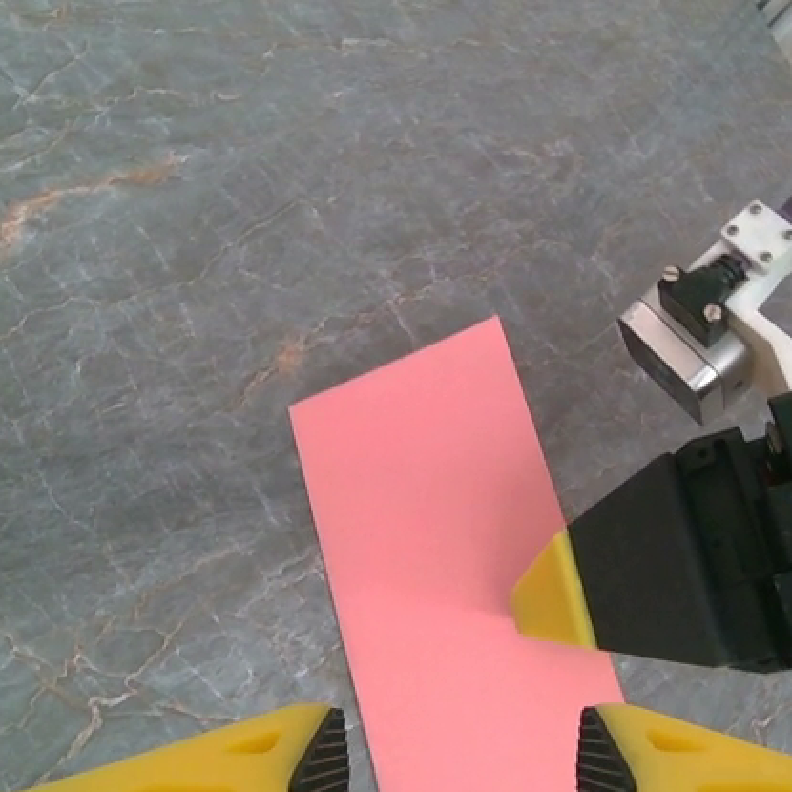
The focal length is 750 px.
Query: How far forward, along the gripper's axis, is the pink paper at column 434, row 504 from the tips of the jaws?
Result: ~17.1 cm
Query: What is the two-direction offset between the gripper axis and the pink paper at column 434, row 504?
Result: 1.1 cm to the left; 6.2 cm down
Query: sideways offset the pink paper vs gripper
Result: 1.1 cm to the left
